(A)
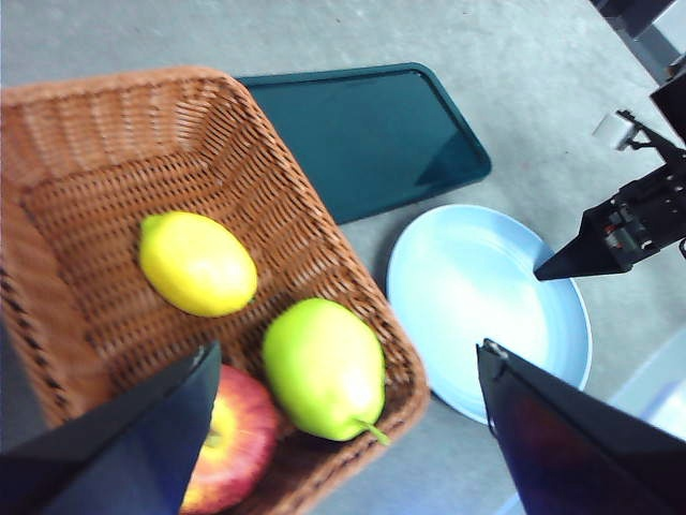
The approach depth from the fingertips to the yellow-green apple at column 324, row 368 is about 11.7 cm.
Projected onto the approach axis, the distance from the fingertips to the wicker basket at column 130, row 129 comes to 24.7 cm.
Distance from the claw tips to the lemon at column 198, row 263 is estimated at 18.4 cm.
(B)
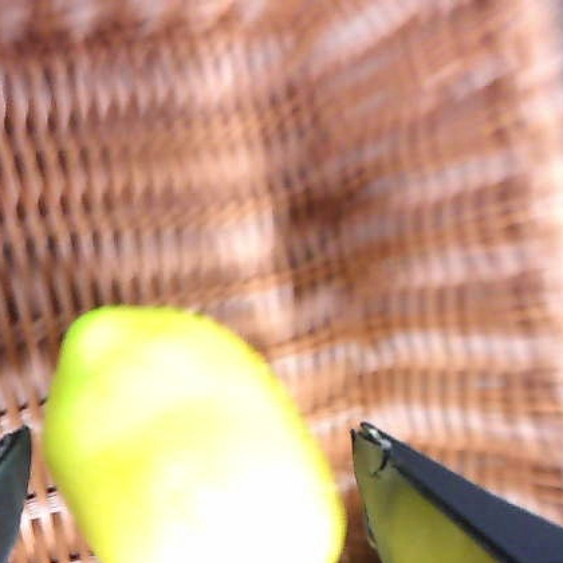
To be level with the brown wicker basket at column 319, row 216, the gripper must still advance 6.8 cm.
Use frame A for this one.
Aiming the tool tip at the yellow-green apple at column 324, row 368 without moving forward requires 1.5 cm left and 8.0 cm down.
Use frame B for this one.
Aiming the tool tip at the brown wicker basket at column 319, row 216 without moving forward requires 3.7 cm right and 3.8 cm up.
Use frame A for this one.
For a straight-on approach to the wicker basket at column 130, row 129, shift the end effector 15.9 cm left and 3.5 cm up.
